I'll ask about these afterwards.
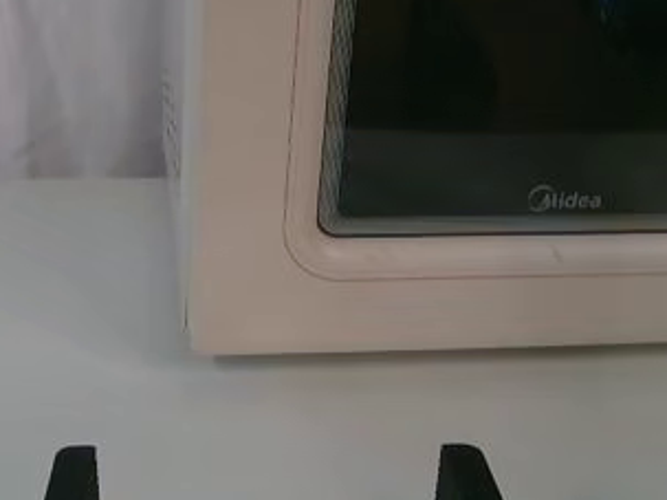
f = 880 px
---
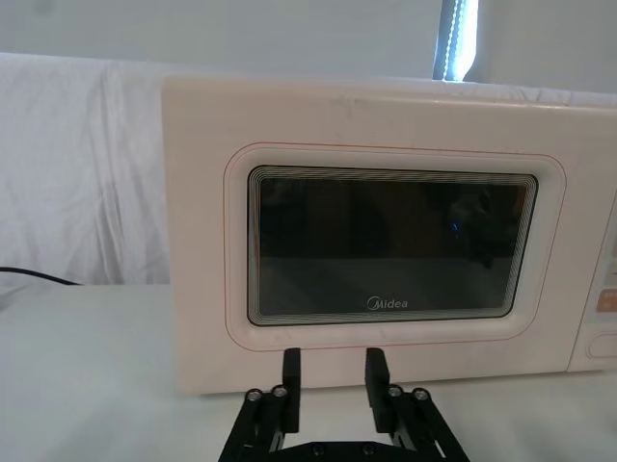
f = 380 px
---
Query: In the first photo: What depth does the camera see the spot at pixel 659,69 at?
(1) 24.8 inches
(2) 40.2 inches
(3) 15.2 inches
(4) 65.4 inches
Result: (3) 15.2 inches
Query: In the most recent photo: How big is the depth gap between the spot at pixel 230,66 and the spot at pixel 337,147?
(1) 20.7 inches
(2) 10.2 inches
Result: (1) 20.7 inches
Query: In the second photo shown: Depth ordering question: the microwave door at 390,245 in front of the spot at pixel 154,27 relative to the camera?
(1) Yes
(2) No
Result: (1) Yes
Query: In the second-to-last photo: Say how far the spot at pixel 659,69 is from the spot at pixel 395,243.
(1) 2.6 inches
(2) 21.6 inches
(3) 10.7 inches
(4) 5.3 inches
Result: (4) 5.3 inches
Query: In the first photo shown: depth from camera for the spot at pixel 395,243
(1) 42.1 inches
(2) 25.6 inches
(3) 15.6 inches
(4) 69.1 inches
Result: (3) 15.6 inches
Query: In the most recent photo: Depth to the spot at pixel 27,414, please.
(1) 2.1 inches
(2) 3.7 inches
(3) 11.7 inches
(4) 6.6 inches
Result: (3) 11.7 inches
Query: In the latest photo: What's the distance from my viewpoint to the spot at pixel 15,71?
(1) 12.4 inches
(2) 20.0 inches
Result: (2) 20.0 inches
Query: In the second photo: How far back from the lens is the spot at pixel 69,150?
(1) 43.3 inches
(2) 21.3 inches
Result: (2) 21.3 inches
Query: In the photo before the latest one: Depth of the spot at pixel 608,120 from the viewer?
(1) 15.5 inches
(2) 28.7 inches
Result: (1) 15.5 inches
